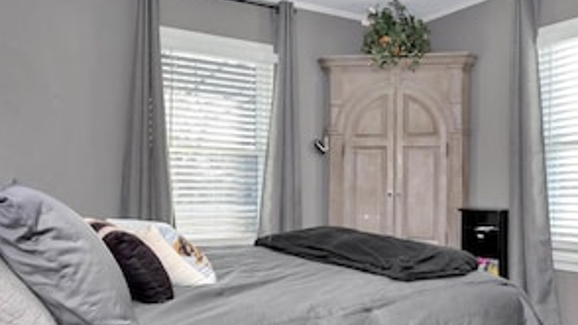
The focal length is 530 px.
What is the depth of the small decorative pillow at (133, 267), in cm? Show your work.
Edges: (106, 222), (154, 304)
Actual span ≈ 28.7 cm
Span in pixels = √((154 - 106)² + (304 - 222)²) = 95 px
Depth = focal length · actual span / span in pixels = 530 · 28.7 / 95 = 160.1 cm
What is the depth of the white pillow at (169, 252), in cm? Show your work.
Edges: (108, 221), (216, 282)
Actual span ≈ 45.3 cm
Span in pixels = √((216 - 108)² + (282 - 221)²) = 124 px
Depth = focal length · actual span / span in pixels = 530 · 45.3 / 124 = 193.6 cm
